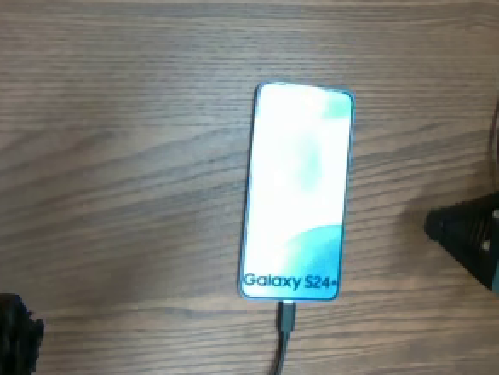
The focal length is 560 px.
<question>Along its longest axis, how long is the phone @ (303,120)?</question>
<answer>Around 0.157 meters.</answer>
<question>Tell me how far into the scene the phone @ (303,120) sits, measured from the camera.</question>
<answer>Around 0.417 meters.</answer>
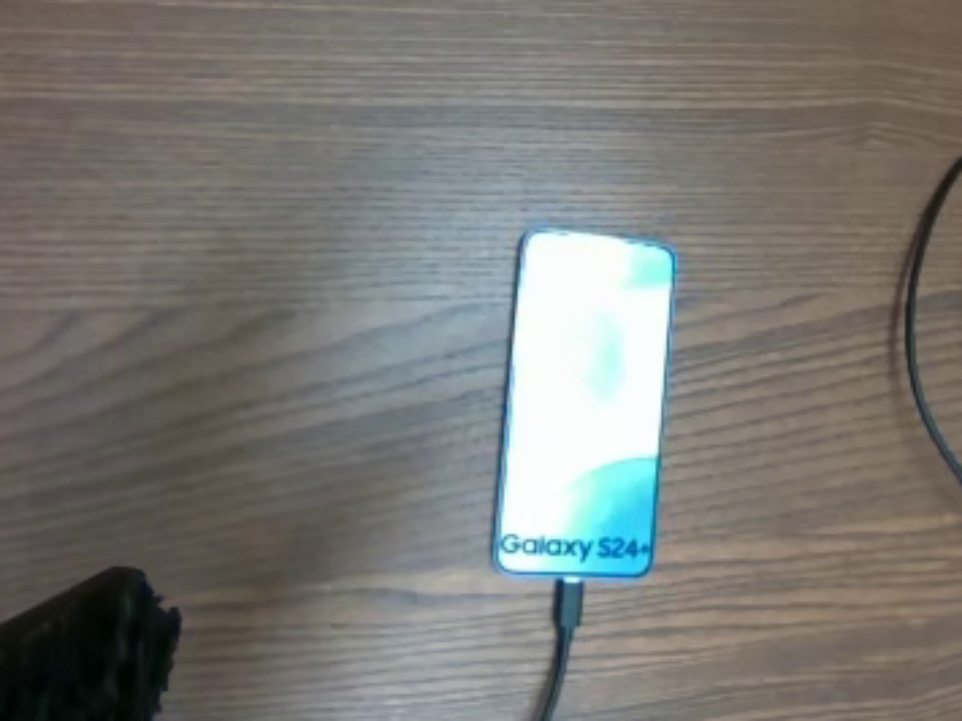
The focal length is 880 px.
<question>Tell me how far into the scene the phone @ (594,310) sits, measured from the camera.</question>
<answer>Around 0.416 meters.</answer>
